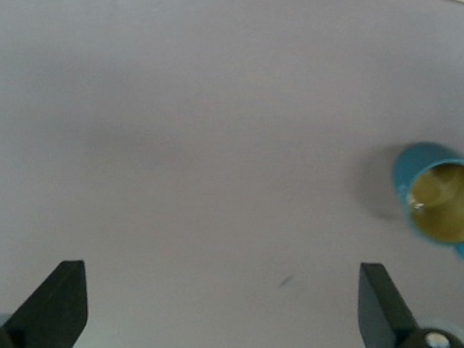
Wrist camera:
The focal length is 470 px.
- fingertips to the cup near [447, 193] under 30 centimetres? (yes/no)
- No.
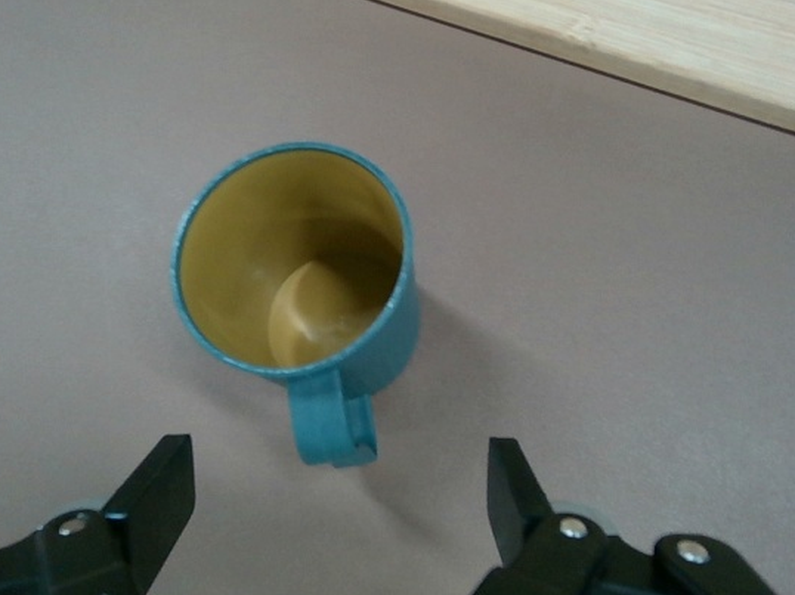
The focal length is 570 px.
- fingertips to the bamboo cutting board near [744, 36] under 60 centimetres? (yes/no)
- Yes.
